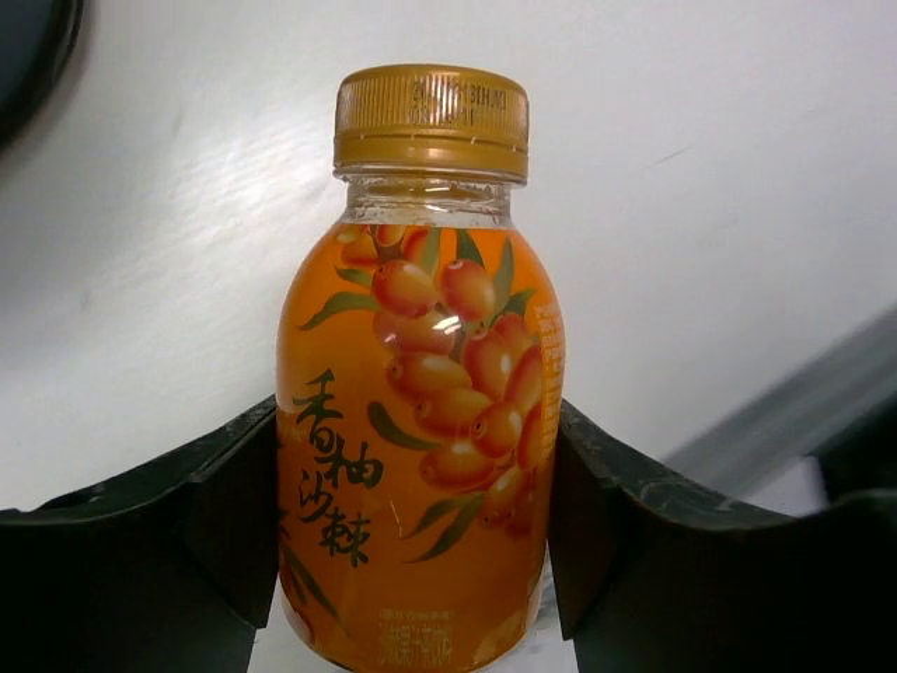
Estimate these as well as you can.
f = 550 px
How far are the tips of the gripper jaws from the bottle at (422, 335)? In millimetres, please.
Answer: Distance is 57 mm.
